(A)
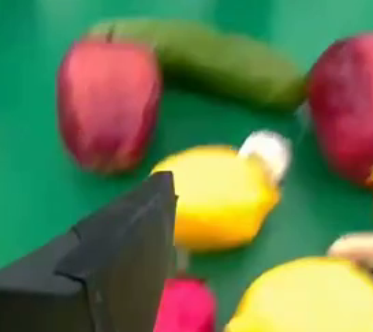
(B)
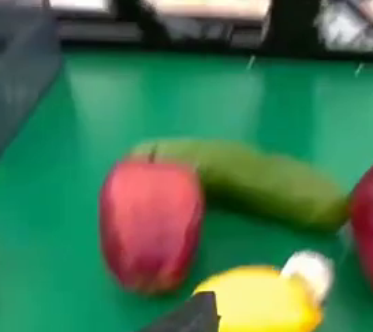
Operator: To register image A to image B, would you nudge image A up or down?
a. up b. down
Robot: b
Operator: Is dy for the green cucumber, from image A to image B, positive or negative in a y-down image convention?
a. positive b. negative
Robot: a
